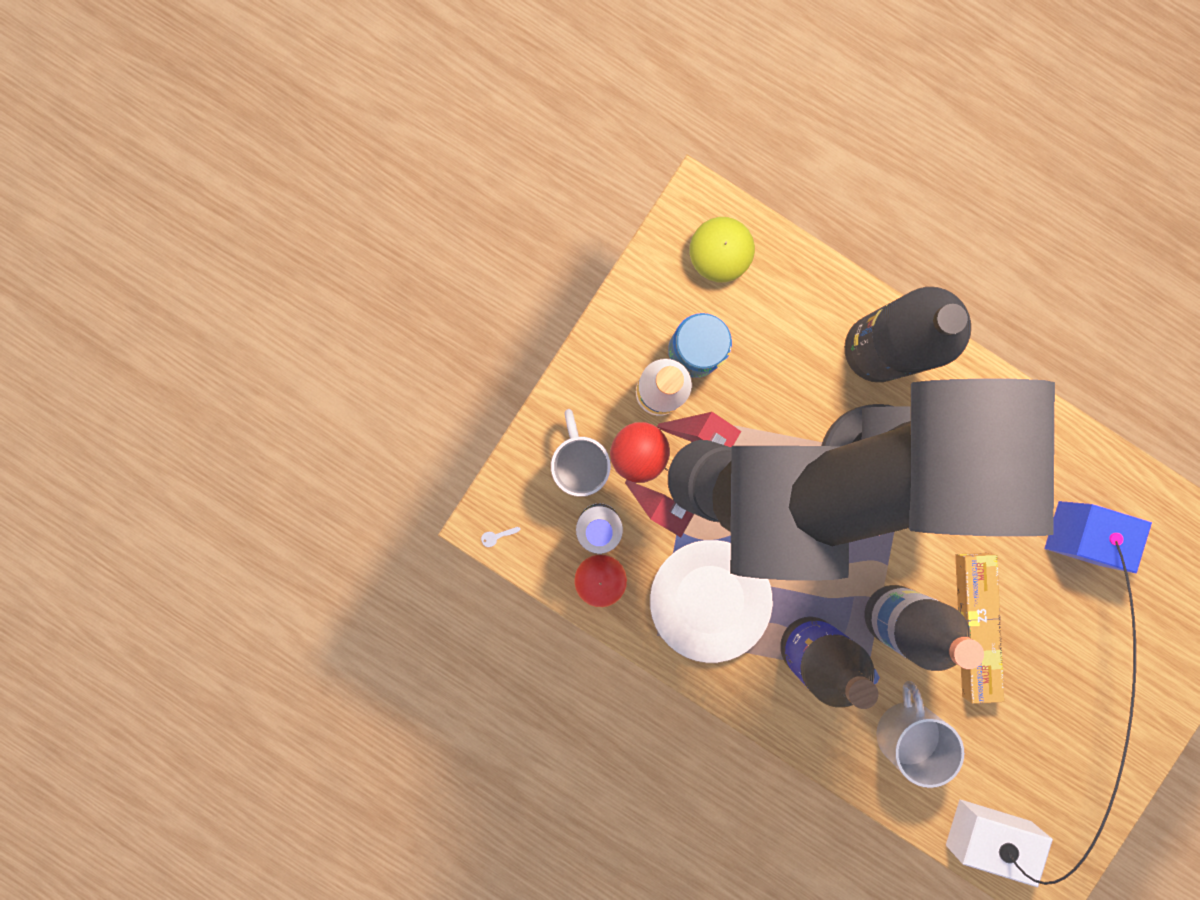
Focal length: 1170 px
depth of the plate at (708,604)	1.48 m
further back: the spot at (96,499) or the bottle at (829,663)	The spot at (96,499)
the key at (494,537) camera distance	1.48 m
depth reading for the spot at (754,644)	1.46 m
